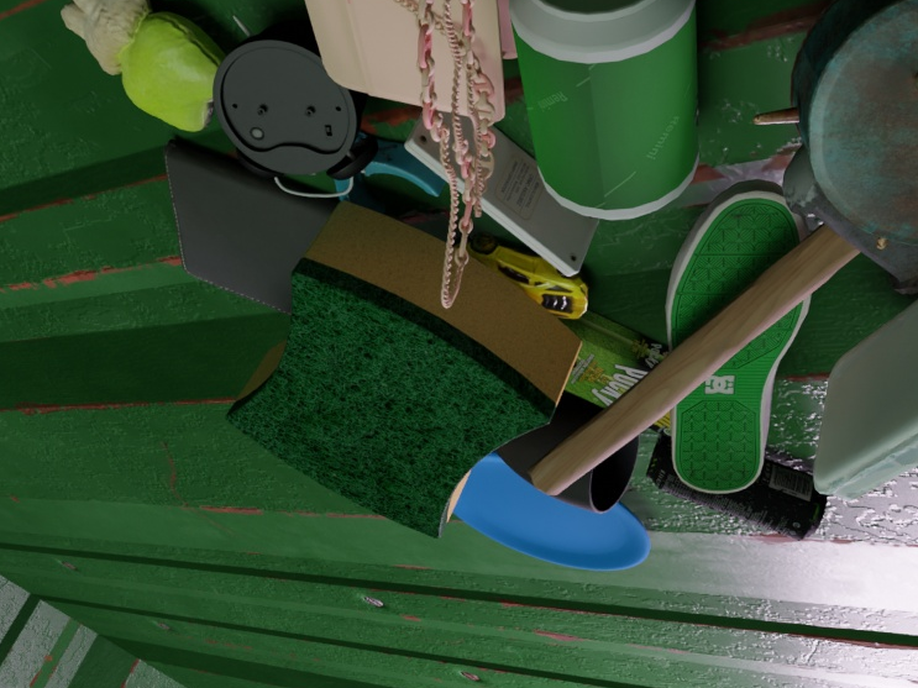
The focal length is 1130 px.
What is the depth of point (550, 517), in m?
1.091
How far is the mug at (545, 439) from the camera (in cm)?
93.7
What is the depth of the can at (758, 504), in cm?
90.0
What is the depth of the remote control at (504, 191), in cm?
69.8
